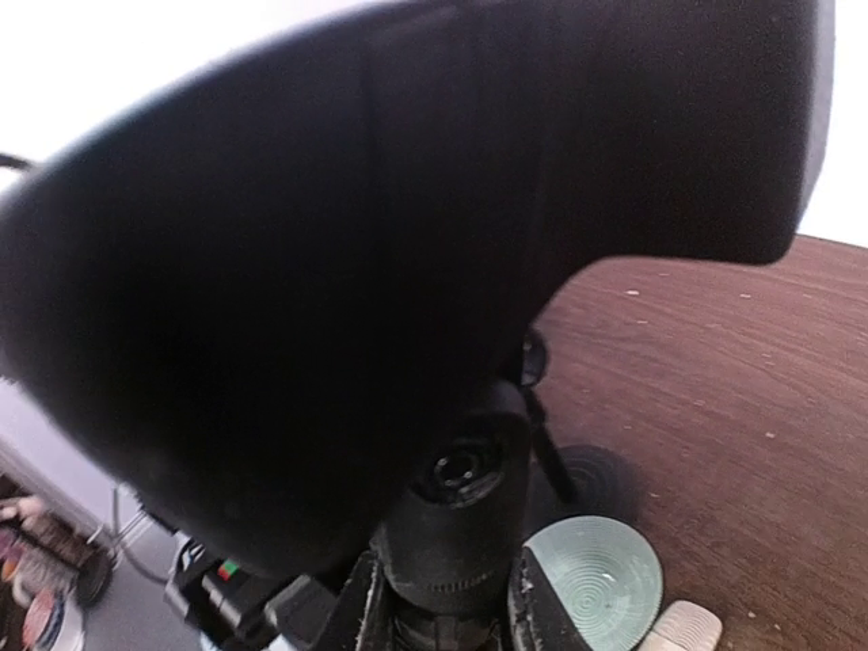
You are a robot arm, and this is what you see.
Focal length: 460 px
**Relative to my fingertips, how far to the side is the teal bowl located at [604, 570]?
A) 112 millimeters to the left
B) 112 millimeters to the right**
B

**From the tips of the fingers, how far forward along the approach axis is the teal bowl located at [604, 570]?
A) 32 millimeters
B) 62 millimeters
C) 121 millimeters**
C

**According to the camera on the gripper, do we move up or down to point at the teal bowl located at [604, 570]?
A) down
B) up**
A

